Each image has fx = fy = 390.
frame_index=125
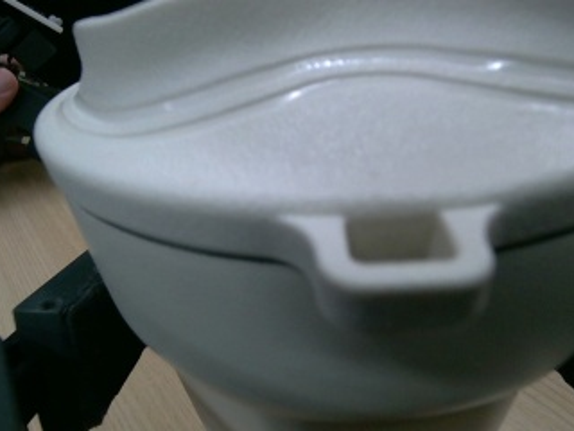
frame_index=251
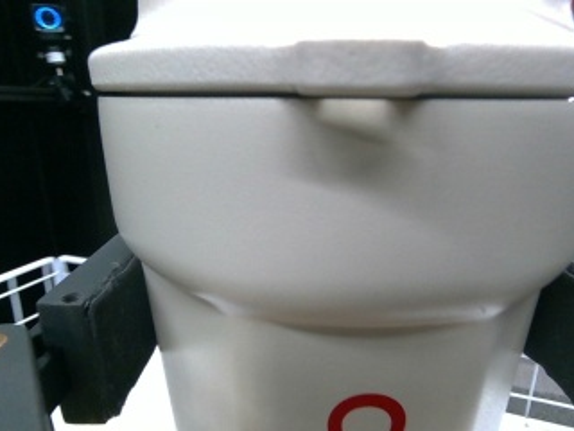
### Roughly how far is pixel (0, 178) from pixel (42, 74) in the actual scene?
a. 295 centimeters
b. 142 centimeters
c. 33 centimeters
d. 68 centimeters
c

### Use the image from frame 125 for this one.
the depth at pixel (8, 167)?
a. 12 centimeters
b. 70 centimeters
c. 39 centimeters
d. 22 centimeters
c

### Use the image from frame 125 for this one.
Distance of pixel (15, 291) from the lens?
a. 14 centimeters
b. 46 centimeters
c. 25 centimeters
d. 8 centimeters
c

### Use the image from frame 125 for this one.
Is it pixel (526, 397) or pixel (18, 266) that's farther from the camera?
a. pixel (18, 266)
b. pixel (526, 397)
a

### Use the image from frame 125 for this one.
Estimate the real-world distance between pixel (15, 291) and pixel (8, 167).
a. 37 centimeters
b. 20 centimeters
b

